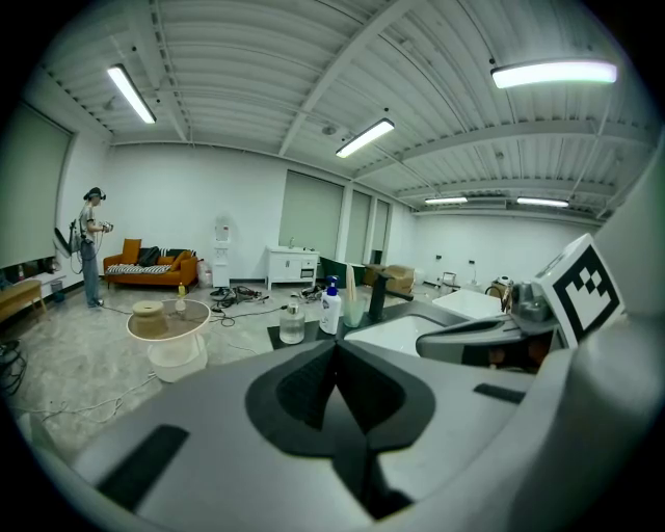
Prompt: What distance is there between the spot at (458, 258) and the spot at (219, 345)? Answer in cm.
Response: 556

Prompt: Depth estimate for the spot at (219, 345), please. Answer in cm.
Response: 109

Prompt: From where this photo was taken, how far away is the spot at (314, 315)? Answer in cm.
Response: 197

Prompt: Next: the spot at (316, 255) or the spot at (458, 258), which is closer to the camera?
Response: spot at (316, 255)

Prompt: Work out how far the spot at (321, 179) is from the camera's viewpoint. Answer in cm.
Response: 326

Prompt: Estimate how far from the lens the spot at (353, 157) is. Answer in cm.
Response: 271

